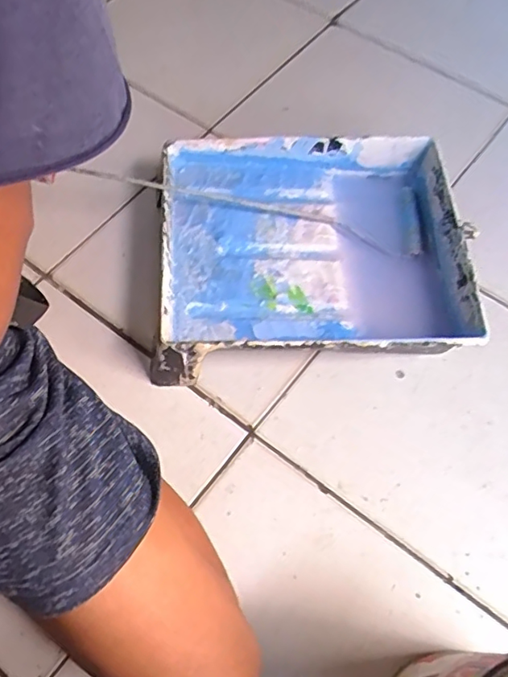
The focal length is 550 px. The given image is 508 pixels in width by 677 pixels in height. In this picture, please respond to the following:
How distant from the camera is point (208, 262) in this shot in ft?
2.08

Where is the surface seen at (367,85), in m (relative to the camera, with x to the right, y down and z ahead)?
(0.180, -0.406, 0.924)

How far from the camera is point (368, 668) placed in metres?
0.48

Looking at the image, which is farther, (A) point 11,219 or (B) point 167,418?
(B) point 167,418

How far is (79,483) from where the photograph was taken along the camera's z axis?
37.1 cm

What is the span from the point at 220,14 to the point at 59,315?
1.824 feet

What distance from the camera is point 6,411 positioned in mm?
355

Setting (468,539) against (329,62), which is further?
(329,62)

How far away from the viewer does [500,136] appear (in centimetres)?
82.5

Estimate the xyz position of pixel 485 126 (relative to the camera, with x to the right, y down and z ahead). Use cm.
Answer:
(34.2, -31.4, 86.5)

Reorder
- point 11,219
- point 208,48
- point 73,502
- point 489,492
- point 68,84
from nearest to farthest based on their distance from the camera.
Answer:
1. point 68,84
2. point 11,219
3. point 73,502
4. point 489,492
5. point 208,48

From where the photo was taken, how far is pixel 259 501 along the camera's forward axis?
0.55 meters

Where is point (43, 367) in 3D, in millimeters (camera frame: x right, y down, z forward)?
(-159, 22, 400)

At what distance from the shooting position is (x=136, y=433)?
0.44 meters

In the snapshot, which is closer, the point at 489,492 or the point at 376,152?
the point at 489,492

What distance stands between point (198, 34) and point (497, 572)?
2.911ft

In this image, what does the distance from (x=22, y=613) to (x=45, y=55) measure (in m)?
0.47

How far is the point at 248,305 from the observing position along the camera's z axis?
0.62 meters

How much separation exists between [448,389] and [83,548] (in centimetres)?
42.8

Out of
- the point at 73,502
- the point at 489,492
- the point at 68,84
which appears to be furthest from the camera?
the point at 489,492

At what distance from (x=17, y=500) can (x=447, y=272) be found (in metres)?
0.52

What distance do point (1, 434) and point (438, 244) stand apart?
0.53 m

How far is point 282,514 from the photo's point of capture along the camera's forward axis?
54.5 cm
